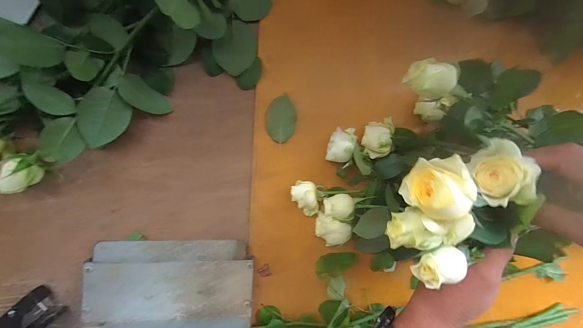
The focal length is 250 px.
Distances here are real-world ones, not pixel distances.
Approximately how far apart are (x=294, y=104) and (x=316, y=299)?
11.97 inches

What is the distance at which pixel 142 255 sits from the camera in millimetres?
341

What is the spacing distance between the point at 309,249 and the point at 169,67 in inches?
13.30

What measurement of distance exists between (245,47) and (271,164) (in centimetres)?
17.6

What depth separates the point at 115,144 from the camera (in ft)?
1.144

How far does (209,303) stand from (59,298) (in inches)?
8.10

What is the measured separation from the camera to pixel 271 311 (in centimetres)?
38.1

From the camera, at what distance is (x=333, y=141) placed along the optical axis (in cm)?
36.0

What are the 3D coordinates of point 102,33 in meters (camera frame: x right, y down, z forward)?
(-0.232, -0.160, 0.308)

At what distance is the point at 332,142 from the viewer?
0.360 metres

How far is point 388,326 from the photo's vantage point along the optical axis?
0.256 metres

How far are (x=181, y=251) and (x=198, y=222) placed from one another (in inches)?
1.76

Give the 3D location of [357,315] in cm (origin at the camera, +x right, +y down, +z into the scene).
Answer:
(9.9, 22.5, 37.5)

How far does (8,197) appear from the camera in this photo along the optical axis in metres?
0.334

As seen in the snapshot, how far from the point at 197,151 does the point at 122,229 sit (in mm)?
152

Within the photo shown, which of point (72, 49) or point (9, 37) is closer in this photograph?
point (9, 37)

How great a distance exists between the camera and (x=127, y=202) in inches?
14.13

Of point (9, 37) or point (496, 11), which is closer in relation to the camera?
point (9, 37)

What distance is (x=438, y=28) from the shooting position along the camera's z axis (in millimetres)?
396

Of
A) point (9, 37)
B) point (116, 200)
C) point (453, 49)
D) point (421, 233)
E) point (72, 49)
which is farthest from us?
point (453, 49)

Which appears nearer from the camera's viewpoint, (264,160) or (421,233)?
(421,233)

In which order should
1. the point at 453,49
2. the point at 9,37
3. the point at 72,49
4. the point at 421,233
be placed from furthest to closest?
the point at 453,49 → the point at 72,49 → the point at 9,37 → the point at 421,233

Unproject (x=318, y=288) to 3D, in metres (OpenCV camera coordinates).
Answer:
(0.042, 0.195, 0.394)
